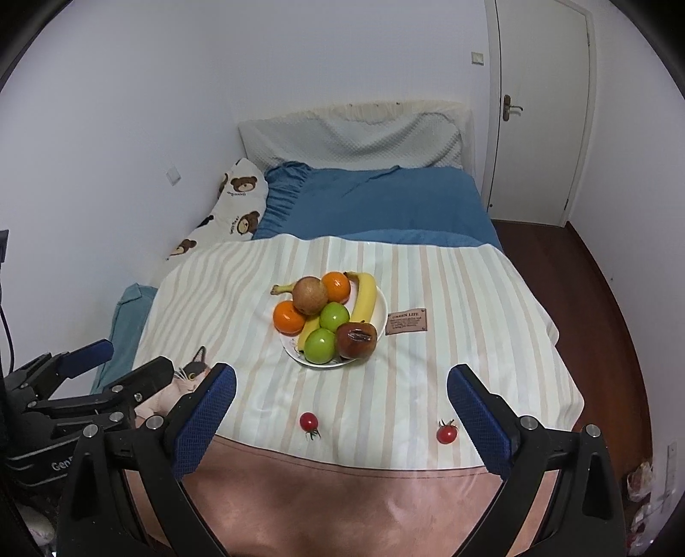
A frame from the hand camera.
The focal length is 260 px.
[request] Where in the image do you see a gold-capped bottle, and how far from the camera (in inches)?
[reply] Not in view
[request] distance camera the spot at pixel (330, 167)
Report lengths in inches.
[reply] 61.0
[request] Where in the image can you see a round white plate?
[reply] (382, 309)
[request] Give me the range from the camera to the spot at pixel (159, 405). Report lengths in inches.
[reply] 14.2
